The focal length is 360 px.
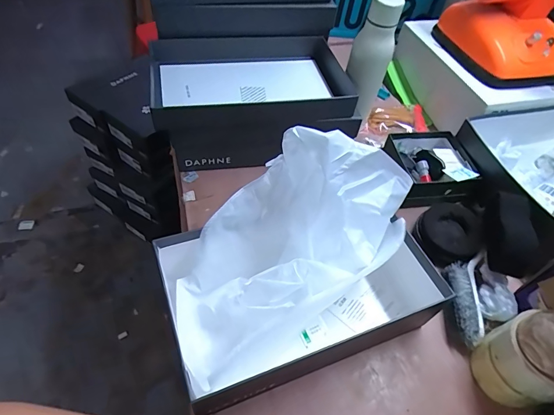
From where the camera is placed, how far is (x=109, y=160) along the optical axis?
1122 millimetres

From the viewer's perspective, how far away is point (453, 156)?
0.613 m

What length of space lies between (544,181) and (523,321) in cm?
36.9

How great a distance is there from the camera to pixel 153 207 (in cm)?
113.6

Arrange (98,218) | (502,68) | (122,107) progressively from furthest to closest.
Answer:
(98,218) → (122,107) → (502,68)

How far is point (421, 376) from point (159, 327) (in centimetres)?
86.9

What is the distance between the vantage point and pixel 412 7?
867 mm

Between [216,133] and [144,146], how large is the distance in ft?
1.666

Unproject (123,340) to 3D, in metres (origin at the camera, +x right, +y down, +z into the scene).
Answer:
(-0.463, 0.400, 1.084)

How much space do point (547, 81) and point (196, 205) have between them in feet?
2.163

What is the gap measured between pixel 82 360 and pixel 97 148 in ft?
2.092

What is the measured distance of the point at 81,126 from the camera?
1.072 metres

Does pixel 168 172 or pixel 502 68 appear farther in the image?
pixel 168 172

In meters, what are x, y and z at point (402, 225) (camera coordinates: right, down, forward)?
(0.155, 0.022, 0.445)

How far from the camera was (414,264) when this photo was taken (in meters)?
0.516

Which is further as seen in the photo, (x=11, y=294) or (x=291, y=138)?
(x=11, y=294)

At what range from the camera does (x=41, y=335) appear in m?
1.099

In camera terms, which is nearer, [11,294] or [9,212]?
[11,294]

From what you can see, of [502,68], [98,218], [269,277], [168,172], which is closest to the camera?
[269,277]

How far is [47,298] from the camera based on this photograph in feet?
3.733

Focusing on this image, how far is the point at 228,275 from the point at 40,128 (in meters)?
1.131

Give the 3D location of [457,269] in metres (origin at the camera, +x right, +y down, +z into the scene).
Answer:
(0.248, 0.086, 0.494)

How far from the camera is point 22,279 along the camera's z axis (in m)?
1.142
